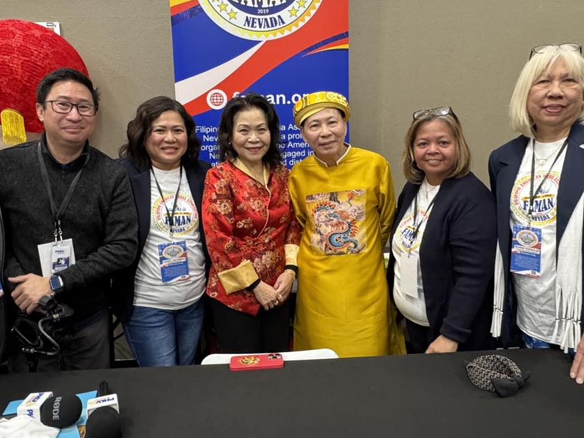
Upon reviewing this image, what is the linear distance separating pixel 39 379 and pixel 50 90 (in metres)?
1.10

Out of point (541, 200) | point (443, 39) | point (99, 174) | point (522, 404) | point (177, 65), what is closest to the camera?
point (522, 404)

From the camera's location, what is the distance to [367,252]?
196 cm

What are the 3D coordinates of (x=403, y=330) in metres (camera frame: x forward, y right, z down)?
(2.17, 0.56, 0.55)

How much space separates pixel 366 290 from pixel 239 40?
146 centimetres

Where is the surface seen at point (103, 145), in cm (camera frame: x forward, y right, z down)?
(284, -126, -49)

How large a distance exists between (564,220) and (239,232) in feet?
4.16

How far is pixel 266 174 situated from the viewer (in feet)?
6.69

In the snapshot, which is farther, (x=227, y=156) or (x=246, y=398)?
(x=227, y=156)

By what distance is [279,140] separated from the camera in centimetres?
218

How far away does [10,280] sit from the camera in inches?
64.7

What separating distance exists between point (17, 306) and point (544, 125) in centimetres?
212

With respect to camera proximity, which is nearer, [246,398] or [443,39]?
[246,398]

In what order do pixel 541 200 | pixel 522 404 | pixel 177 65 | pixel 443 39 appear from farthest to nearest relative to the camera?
pixel 443 39
pixel 177 65
pixel 541 200
pixel 522 404

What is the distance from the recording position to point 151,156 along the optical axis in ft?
6.46

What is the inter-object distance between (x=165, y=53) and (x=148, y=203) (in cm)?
128

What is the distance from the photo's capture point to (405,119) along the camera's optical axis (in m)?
2.85

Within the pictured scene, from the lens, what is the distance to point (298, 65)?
233 cm

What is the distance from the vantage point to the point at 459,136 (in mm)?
1694

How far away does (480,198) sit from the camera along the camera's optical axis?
168 cm

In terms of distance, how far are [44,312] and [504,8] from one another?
3.05 meters

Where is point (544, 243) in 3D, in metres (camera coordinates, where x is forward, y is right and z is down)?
(1.50, 0.87, 0.08)

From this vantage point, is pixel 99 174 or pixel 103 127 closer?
pixel 99 174
